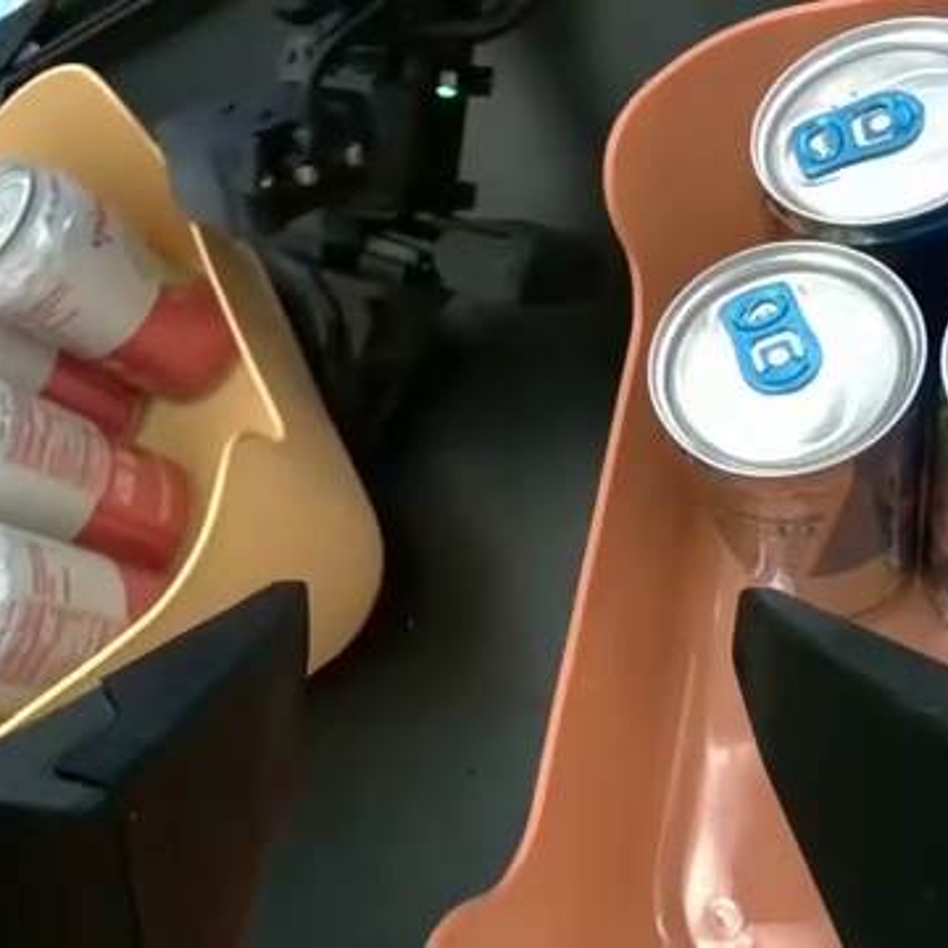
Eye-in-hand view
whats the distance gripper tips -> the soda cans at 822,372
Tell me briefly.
Roughly 90 millimeters.
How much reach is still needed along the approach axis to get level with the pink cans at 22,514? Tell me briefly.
Close to 205 millimeters.
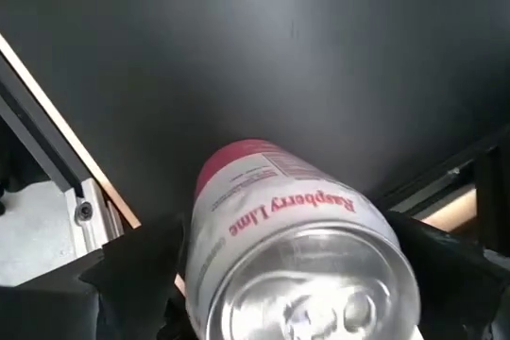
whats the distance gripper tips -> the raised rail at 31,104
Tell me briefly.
Roughly 153 millimeters.
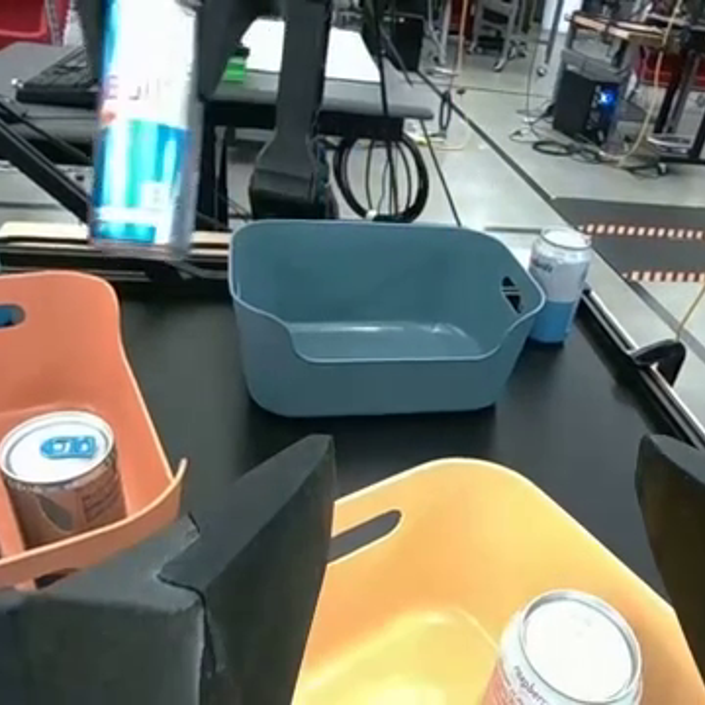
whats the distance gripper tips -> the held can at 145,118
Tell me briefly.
Roughly 299 millimeters.
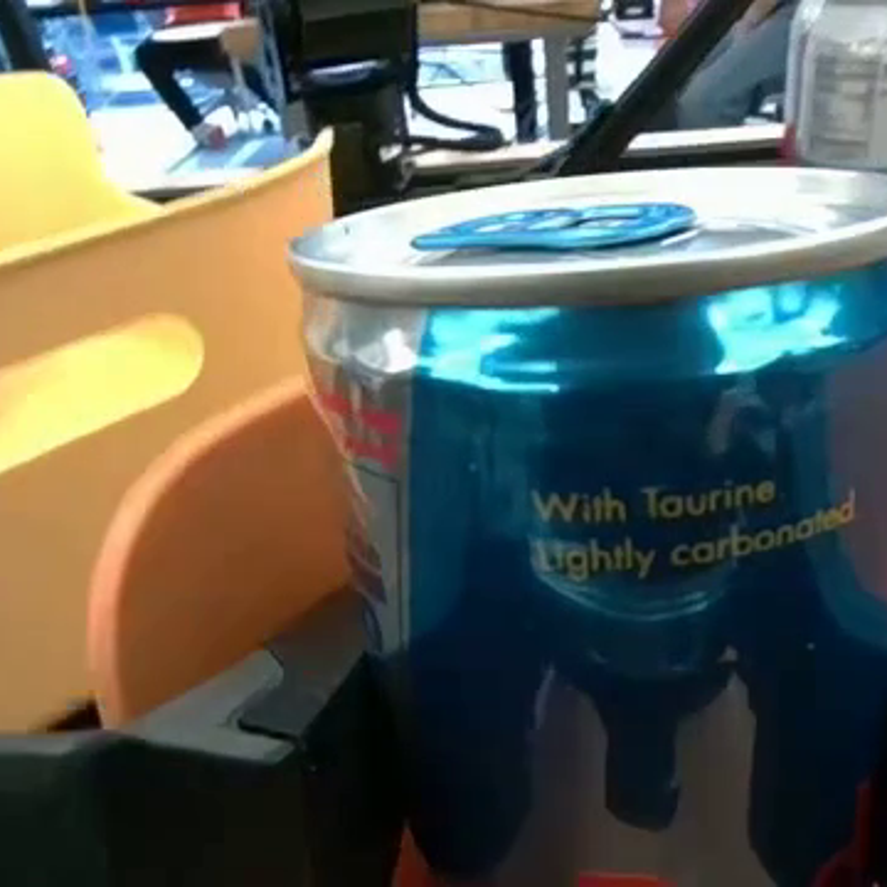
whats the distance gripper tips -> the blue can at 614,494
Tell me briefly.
Roughly 54 millimeters.
